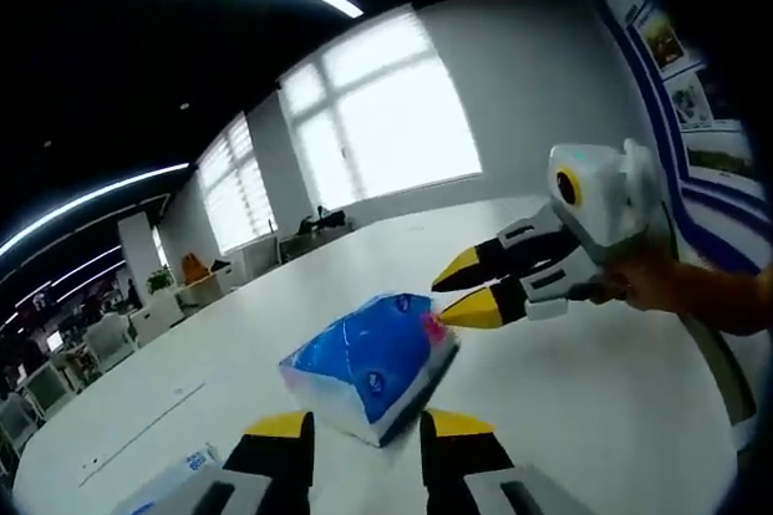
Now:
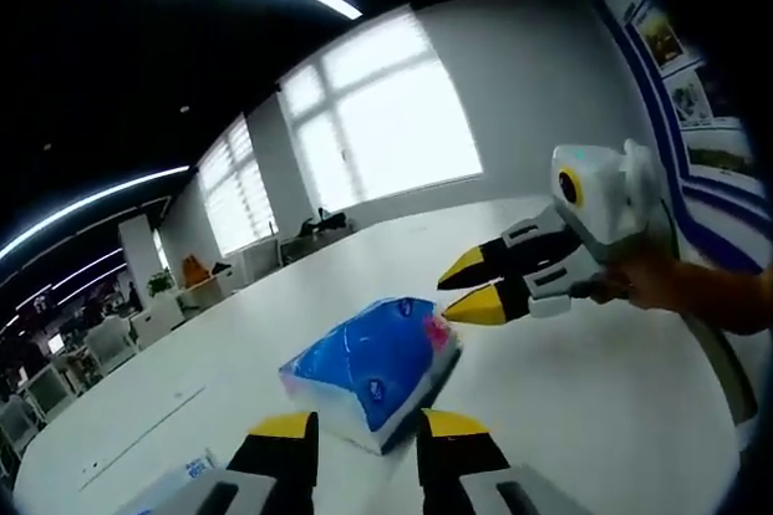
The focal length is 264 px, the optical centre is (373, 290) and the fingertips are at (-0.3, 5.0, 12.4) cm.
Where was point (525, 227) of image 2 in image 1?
[521, 227]
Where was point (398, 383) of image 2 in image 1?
[398, 376]
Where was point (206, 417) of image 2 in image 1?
[206, 411]
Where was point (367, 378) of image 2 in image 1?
[367, 371]
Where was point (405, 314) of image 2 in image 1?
[403, 309]
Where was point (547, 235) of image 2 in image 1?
[543, 236]
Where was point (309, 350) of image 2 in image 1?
[308, 344]
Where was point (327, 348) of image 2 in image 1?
[327, 342]
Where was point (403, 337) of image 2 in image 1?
[402, 332]
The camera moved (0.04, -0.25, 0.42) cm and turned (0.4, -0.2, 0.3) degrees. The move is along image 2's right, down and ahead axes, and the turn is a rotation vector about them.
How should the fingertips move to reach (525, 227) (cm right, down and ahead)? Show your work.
Same point in image 1: (521, 227)
Lens distortion: too large to triangulate
Estimated depth ≈ 19.3 cm
Right of the camera ≈ 13.0 cm
Down from the camera ≈ -5.4 cm
From the fingertips = (right, down, depth) - fingertips = (13.0, -5.4, 19.3) - (-0.3, 5.0, 12.4) = (13.3, -10.4, 6.9) cm
Between the fingers? no
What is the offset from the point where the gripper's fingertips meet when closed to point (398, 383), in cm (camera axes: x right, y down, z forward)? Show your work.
Same point in image 1: (398, 376)
Lens distortion: small
Corrected for the turn = (398, 376) rotated by (-0.4, 0.2, -0.3) degrees = (399, 378)
Shift in y = 378 - 383 = -5 px, too small to triangulate
Estimated depth ≈ 16.8 cm
Right of the camera ≈ 1.7 cm
Down from the camera ≈ 6.2 cm
From the fingertips = (right, down, depth) - fingertips = (1.7, 6.2, 16.8) - (-0.3, 5.0, 12.4) = (2.0, 1.2, 4.4) cm
Between the fingers? no
